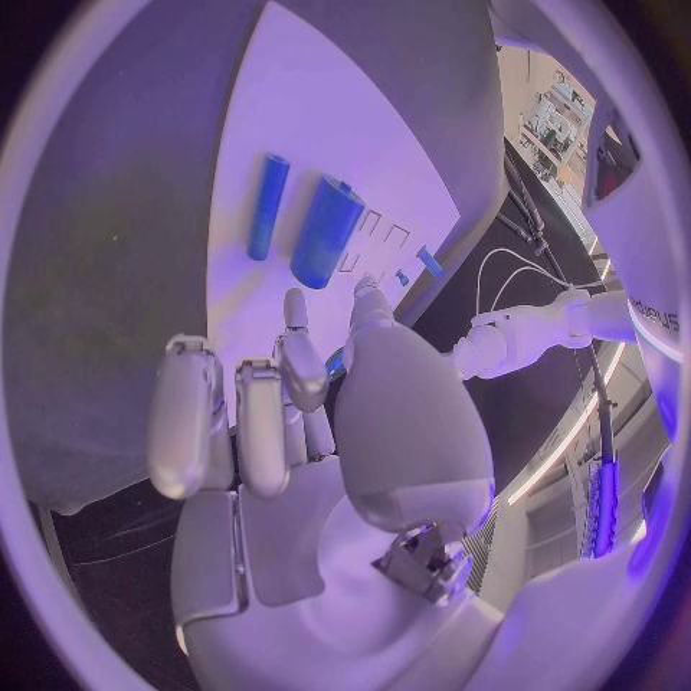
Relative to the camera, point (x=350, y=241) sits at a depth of 15.7 centimetres.
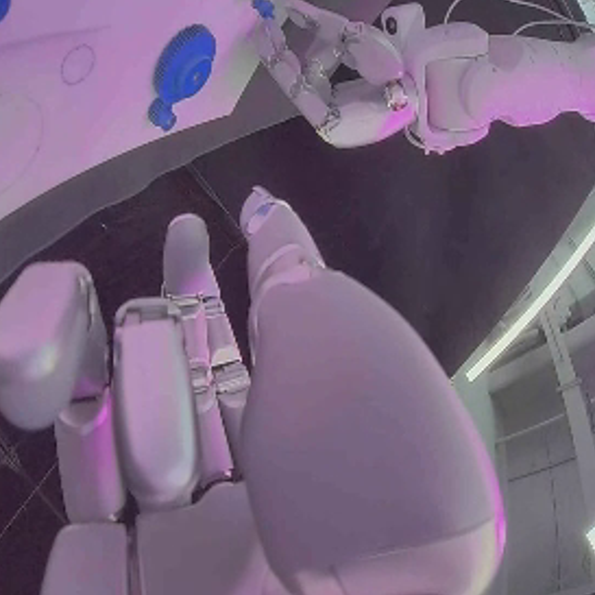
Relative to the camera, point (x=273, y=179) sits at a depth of 93.4 centimetres.
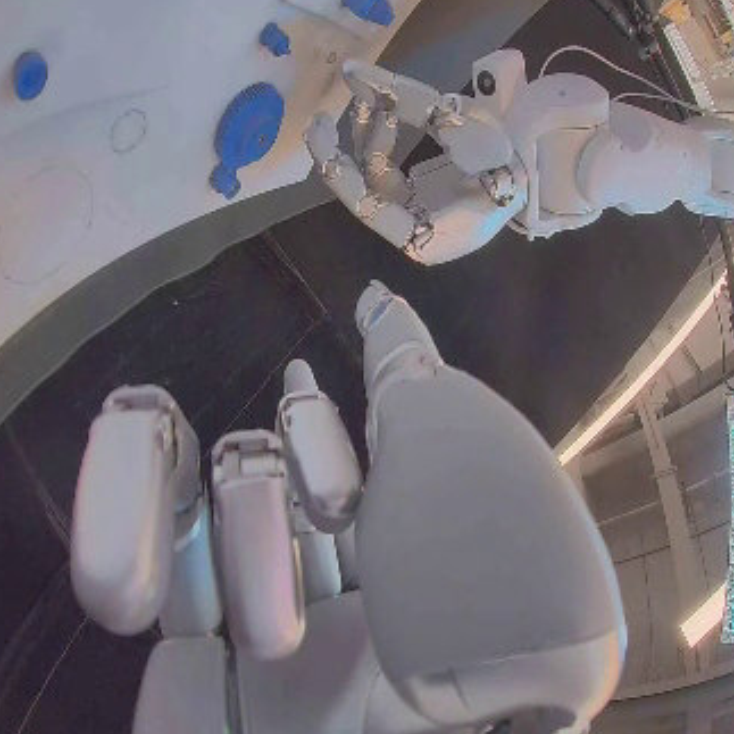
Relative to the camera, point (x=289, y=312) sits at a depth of 99.1 centimetres.
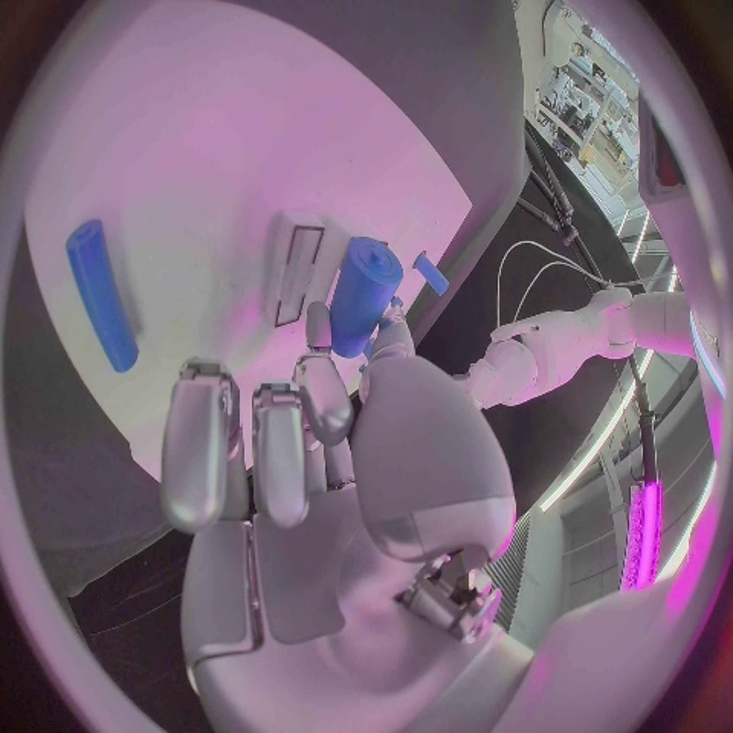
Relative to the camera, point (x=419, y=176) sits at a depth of 13.3 centimetres.
